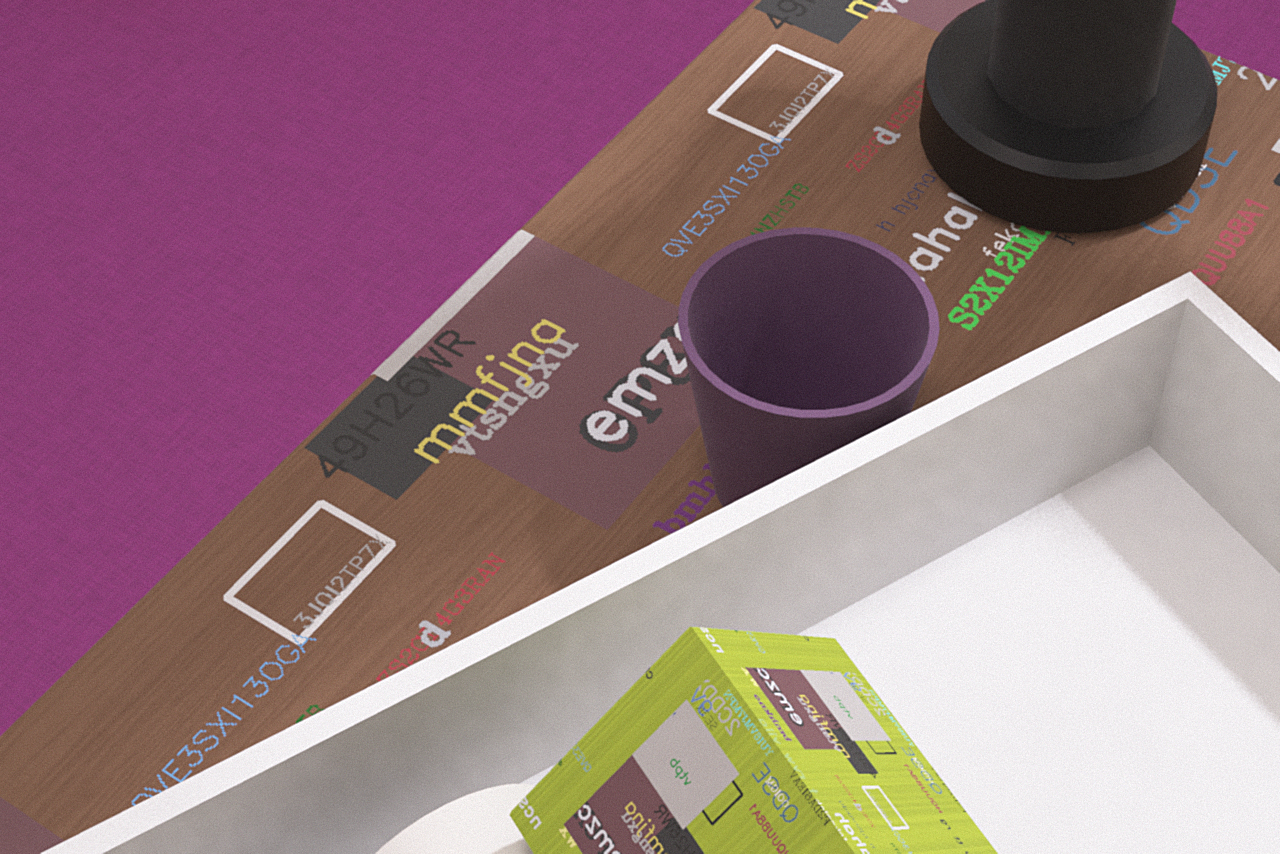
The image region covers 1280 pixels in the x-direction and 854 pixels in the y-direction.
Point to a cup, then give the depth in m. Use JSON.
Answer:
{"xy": [800, 350], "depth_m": 0.747}

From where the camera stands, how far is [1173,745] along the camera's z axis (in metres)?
0.677

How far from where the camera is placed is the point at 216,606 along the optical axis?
71.6 cm

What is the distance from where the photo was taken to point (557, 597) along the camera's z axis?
625 mm

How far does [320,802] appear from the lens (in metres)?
0.615

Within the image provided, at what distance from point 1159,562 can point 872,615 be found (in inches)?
3.81

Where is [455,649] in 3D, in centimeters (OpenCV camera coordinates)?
(-5.1, 6.1, 61.4)

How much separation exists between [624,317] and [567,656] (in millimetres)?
194

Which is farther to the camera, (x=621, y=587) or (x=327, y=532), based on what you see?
(x=327, y=532)

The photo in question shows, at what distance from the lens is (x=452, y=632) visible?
709 millimetres

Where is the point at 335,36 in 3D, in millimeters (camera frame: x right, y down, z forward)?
(-290, -371, 2115)

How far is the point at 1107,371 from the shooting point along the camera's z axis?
702 millimetres

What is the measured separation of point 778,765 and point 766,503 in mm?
140

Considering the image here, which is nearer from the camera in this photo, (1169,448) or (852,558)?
(852,558)

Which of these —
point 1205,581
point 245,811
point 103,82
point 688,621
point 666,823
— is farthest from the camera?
point 103,82

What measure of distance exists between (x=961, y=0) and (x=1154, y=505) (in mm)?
270

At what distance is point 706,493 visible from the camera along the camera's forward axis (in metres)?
0.746

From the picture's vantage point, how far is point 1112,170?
79.9cm
